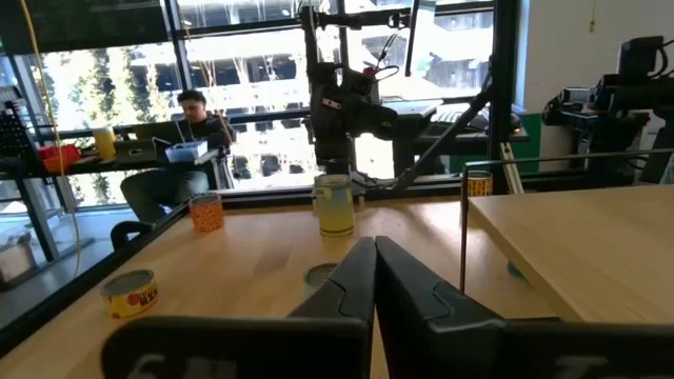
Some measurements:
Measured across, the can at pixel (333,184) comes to 6.3 cm.
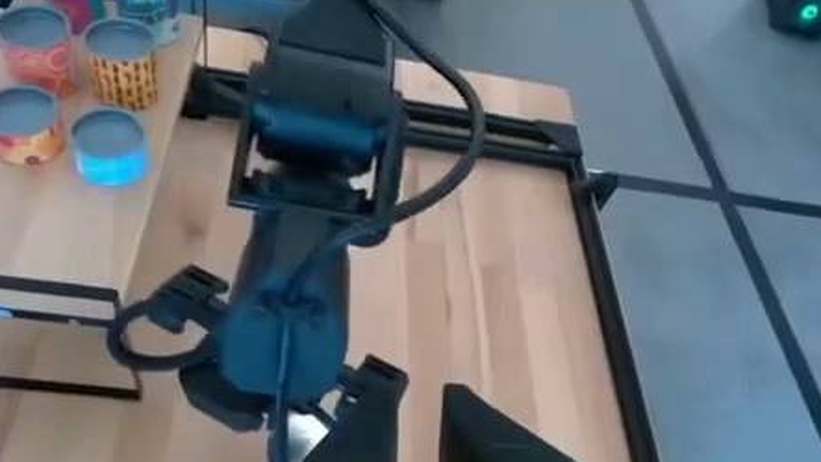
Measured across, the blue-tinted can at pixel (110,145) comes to 5.7 cm.
